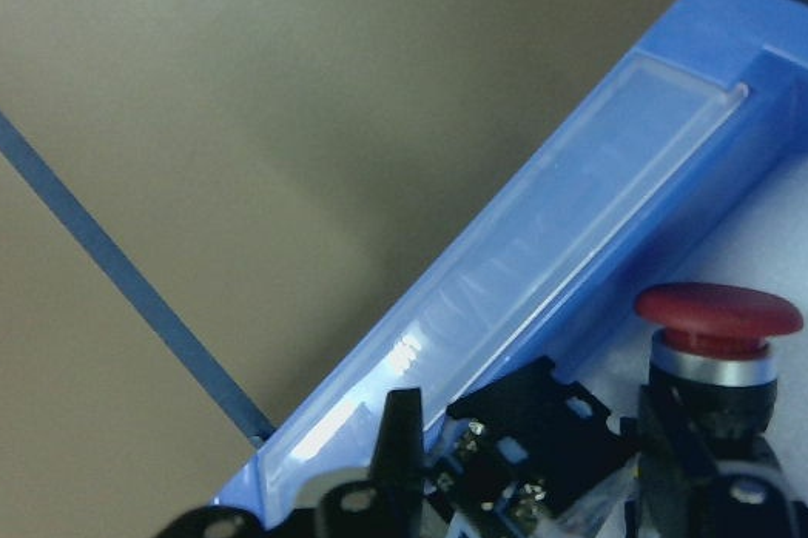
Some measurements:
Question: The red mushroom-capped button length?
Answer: It comes to about 36 mm.

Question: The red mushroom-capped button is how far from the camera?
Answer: Approximately 162 mm.

